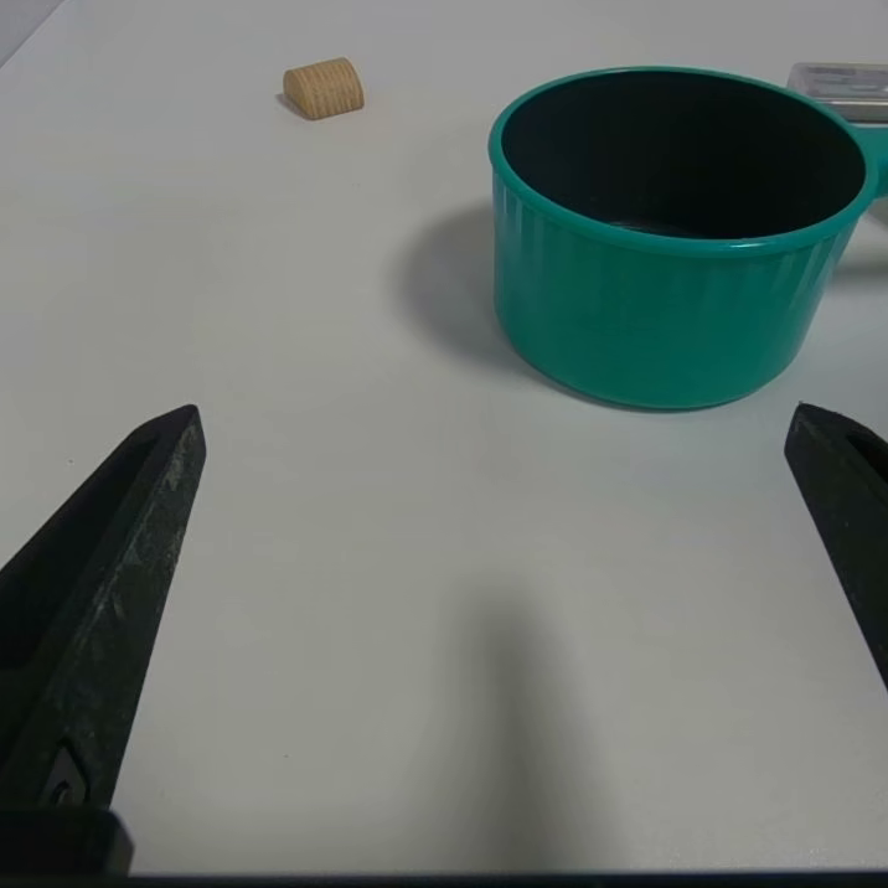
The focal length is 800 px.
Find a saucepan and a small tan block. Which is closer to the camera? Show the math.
Saucepan: at (687, 185), depth ≈ 29.8 cm
Small tan block: at (324, 89), depth ≈ 39.2 cm
Compare the depths: 29.8 < 39.2
Answer: saucepan
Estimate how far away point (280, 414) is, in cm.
25.7
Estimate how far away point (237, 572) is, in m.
0.217
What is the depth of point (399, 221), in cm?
33.2
